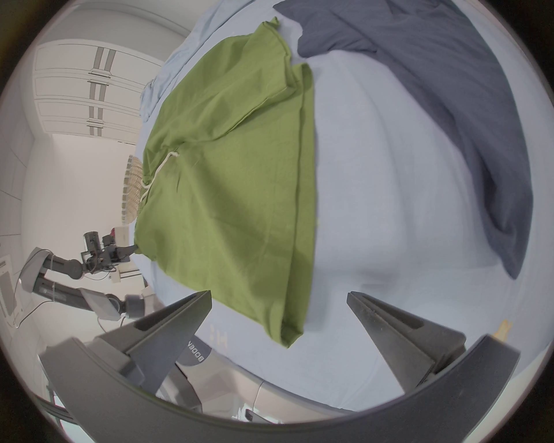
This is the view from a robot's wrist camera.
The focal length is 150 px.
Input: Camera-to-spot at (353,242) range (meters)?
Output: It's 0.093 m away.
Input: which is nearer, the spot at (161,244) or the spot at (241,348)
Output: Going with the spot at (241,348).
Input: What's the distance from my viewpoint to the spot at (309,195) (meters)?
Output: I'd estimate 0.108 m.
